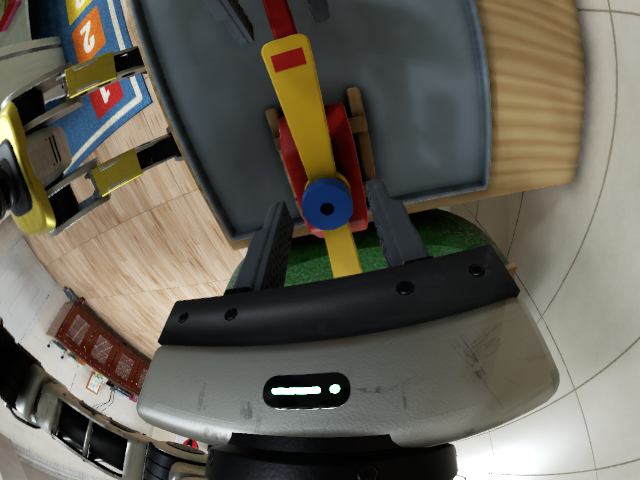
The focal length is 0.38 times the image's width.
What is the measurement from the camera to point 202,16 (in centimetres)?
14.3

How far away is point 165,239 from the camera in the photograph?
4.097 feet

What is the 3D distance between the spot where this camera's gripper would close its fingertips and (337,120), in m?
0.06

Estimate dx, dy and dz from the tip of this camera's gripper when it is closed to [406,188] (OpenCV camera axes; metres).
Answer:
(0.095, -0.037, 0.111)

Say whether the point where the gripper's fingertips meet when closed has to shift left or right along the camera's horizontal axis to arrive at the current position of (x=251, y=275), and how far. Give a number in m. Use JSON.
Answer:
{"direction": "left", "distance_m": 0.034}

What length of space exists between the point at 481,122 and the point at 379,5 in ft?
0.54

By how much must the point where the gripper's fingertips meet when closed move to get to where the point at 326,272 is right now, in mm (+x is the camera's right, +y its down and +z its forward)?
(3, 65, 163)

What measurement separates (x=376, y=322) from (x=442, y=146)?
0.24 meters

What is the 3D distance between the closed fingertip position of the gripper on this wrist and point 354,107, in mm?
116

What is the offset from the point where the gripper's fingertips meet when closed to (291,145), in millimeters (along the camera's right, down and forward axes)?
(-25, -44, 10)

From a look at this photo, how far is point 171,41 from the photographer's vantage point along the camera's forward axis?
15.4cm

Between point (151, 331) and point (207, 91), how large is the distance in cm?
276.9

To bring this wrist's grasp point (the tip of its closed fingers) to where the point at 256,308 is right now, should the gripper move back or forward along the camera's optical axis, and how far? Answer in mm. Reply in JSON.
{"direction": "back", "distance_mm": 84}

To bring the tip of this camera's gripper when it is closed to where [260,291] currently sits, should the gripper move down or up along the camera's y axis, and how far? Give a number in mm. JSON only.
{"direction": "down", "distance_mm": 39}

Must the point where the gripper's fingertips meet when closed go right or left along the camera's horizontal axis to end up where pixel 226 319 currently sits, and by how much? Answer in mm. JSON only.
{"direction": "left", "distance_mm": 33}

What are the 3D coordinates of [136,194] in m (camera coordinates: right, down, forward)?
(-1.021, -0.253, 1.056)

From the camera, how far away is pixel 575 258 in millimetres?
260

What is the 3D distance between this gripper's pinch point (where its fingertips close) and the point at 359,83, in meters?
0.14

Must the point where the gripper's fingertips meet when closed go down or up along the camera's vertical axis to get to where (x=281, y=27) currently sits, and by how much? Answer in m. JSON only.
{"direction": "up", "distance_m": 0.116}

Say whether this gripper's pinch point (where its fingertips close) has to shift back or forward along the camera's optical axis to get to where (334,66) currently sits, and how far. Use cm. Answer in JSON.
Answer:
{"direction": "forward", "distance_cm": 3.3}
